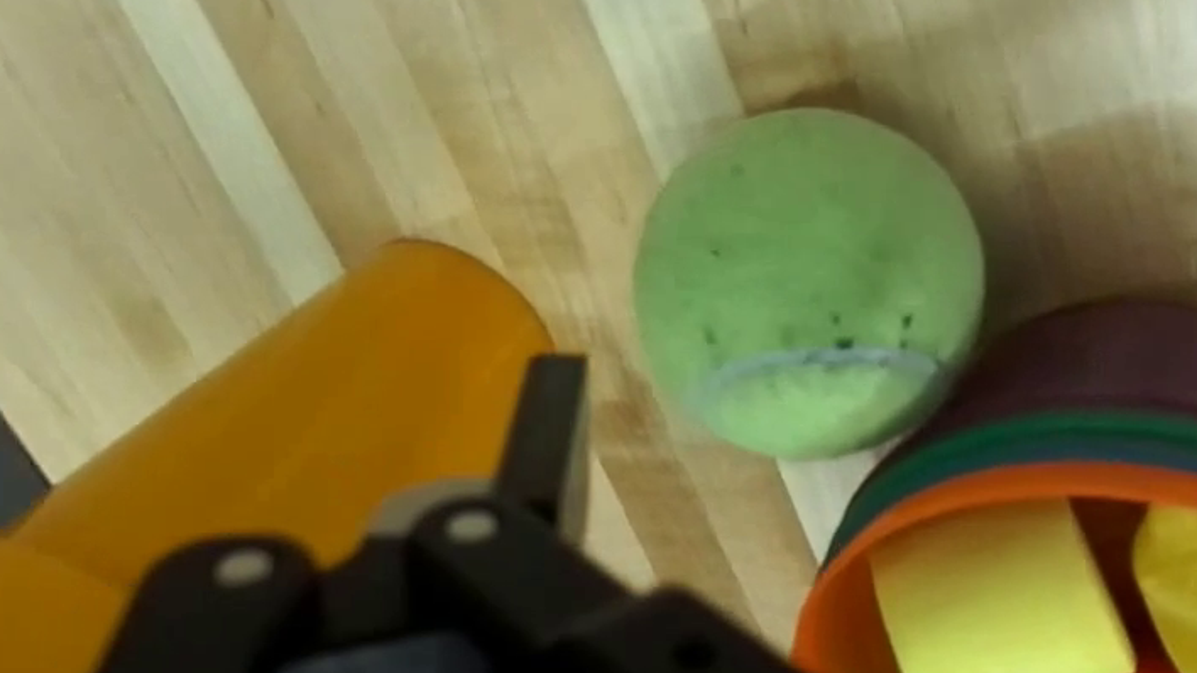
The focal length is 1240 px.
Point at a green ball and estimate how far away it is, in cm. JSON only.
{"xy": [808, 273], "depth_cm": 20.6}
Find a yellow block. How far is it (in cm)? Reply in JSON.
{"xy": [996, 602], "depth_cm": 21.3}
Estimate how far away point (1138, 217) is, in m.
0.232
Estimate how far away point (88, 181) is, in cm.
35.4
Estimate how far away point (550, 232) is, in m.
0.293
